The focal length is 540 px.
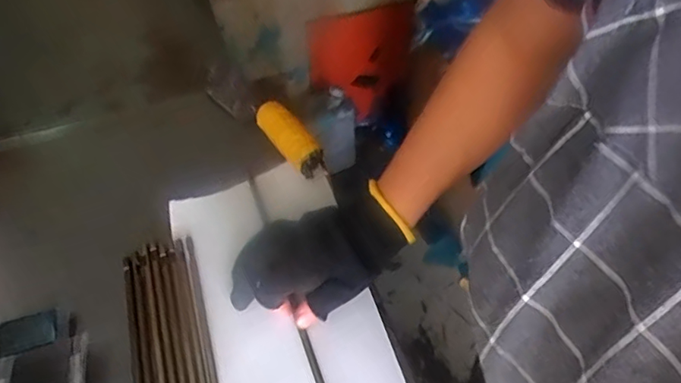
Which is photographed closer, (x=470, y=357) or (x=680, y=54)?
(x=680, y=54)

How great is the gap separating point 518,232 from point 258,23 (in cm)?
110.6

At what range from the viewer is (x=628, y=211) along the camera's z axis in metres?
0.19

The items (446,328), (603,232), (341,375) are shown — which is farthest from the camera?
(446,328)

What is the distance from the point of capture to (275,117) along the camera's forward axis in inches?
22.67

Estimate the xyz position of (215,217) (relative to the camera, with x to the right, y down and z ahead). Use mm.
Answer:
(-129, 27, 554)

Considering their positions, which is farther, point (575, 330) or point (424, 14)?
point (424, 14)

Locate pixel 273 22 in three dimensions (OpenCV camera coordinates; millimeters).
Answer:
(-154, -390, 1242)

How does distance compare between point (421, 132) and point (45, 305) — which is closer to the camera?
point (421, 132)

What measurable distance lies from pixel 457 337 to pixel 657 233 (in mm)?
1159

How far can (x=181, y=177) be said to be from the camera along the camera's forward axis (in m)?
0.74

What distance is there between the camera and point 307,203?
58.4cm

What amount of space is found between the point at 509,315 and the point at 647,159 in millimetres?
85

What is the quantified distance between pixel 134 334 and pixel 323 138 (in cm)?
97.0

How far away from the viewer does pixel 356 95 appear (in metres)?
1.55

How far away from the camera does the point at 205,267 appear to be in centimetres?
53.0

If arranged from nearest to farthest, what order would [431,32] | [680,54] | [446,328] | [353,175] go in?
1. [680,54]
2. [431,32]
3. [446,328]
4. [353,175]

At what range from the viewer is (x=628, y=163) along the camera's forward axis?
0.19m

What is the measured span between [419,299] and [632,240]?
1.16 meters

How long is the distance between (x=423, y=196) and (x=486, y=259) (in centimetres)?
22.0

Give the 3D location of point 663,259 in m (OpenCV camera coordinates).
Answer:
(0.106, 0.022, 0.179)

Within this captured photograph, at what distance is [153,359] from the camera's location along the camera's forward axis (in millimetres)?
458

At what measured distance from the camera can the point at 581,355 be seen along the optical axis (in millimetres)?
208
